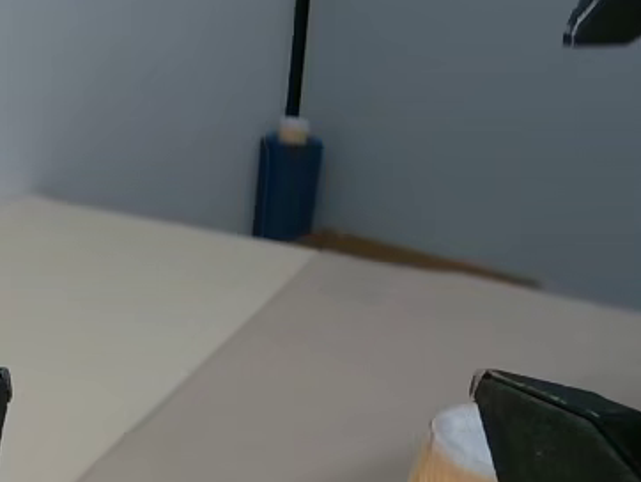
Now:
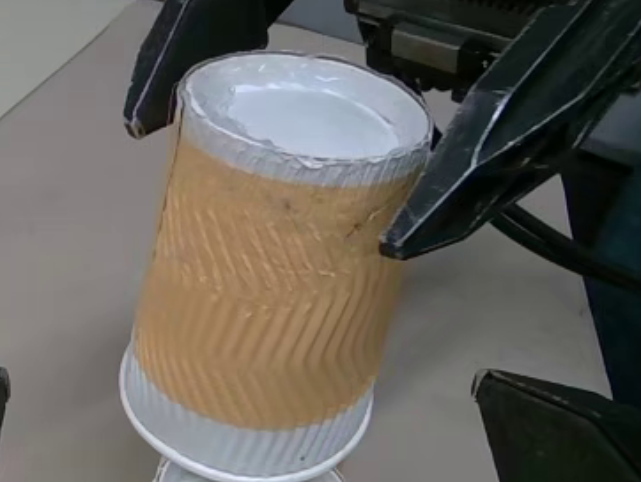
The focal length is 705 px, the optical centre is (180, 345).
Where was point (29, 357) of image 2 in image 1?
out of view
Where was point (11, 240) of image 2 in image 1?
out of view
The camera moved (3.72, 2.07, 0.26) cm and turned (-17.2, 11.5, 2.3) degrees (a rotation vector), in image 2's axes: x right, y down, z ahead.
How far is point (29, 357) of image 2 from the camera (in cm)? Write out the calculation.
Same point in image 1: out of view, so can't triangulate
Depth by eye ~ 31.4 cm
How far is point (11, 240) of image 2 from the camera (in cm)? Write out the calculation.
Same point in image 1: out of view, so can't triangulate
Depth by eye ~ 38.1 cm
